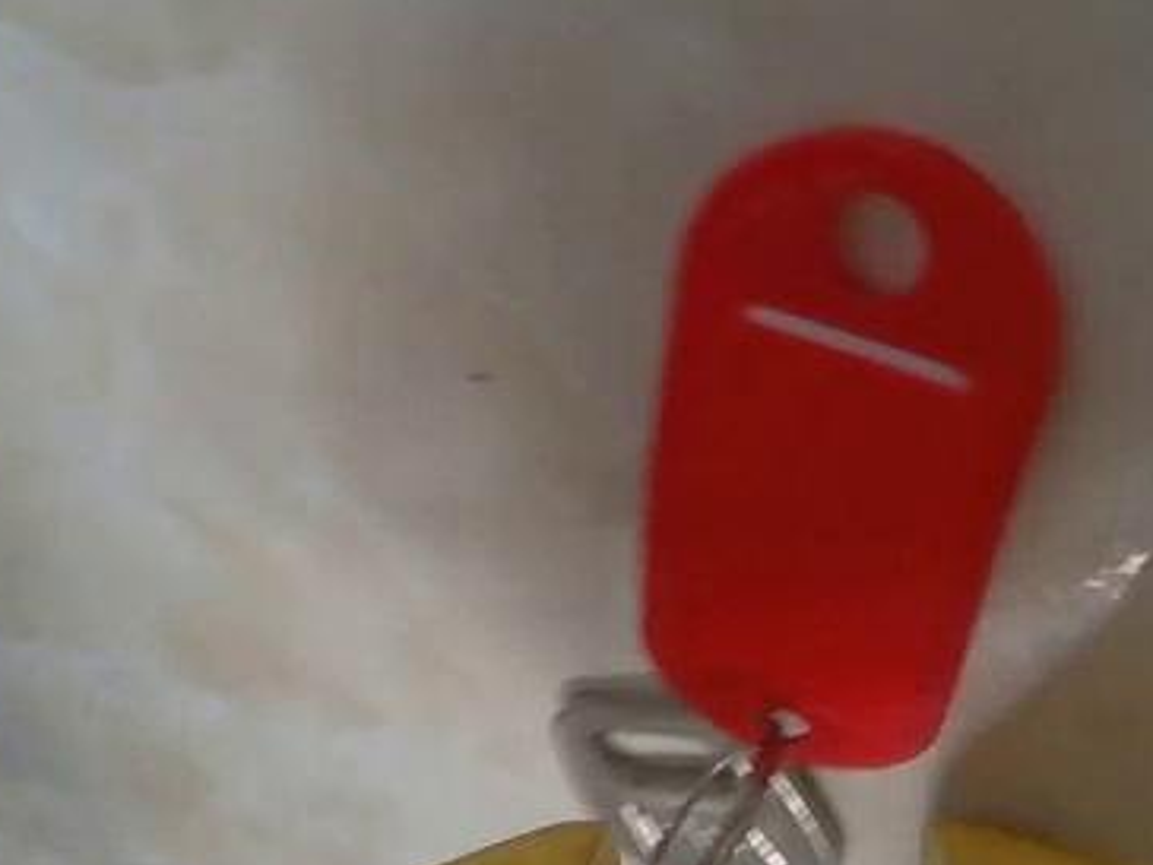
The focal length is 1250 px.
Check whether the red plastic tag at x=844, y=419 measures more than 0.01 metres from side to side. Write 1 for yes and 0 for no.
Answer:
1
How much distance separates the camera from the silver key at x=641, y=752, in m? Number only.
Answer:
0.106
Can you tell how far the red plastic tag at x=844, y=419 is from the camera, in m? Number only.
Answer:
0.072
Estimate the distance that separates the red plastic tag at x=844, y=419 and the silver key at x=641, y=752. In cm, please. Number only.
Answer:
4.7
